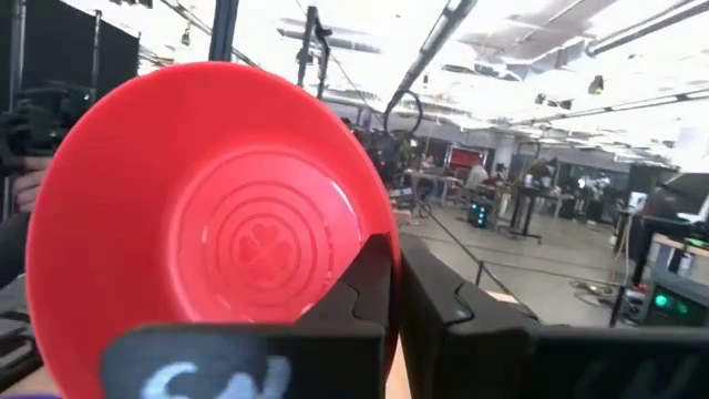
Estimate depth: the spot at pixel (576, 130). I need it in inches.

173.8 in or so.

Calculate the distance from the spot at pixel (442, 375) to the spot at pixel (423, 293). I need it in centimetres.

1.5 cm or so.

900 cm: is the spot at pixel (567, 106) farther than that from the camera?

No.

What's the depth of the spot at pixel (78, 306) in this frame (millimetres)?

Estimated at 119 mm.

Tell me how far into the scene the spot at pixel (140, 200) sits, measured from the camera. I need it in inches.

The camera is 5.3 in from the spot at pixel (140, 200).

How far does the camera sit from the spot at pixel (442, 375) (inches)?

That's 2.4 in.

